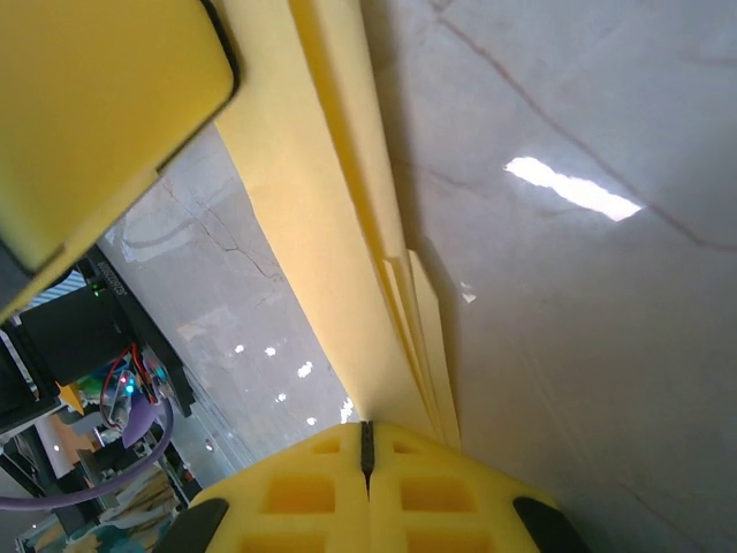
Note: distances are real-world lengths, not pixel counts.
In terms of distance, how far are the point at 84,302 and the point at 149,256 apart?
0.161 m

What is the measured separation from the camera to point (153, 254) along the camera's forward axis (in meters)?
0.201

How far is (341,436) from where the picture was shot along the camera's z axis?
0.083 metres

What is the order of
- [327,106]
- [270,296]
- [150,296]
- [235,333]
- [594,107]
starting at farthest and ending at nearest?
1. [150,296]
2. [235,333]
3. [270,296]
4. [327,106]
5. [594,107]

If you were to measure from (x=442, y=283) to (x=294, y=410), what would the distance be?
0.313ft

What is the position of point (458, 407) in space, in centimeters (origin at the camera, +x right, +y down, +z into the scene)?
(1.5, 2.0, 7.0)

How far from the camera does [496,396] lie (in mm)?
62

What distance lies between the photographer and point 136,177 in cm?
6.1

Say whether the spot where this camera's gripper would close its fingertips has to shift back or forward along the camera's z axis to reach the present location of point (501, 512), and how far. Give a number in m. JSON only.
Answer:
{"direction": "back", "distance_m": 0.034}

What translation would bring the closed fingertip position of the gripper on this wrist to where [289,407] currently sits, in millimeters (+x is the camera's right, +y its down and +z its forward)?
(-25, 5, 49)

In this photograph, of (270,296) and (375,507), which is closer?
(375,507)

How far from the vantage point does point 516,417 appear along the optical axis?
0.199 ft

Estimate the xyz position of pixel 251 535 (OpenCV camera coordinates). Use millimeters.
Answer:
(-14, 33, 57)

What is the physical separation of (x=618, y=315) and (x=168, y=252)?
6.57 inches

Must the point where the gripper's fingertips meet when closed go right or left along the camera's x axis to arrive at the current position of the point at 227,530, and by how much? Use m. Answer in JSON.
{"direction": "left", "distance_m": 0.019}

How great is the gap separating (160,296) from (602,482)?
224 mm

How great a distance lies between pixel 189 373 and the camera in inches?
11.10

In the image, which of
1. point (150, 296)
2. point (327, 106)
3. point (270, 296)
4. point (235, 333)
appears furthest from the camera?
point (150, 296)

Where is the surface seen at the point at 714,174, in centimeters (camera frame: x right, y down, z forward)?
(2.5, -0.7, 3.2)

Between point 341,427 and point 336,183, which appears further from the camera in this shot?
point 341,427

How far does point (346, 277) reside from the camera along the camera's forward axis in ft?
0.241

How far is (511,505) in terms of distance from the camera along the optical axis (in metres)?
0.061

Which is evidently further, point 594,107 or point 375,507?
point 375,507

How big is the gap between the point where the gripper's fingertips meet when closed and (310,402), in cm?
3.6

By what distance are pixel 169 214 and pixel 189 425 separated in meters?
0.309

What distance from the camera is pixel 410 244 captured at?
0.202 feet

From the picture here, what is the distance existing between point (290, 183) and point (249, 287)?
2.12 inches
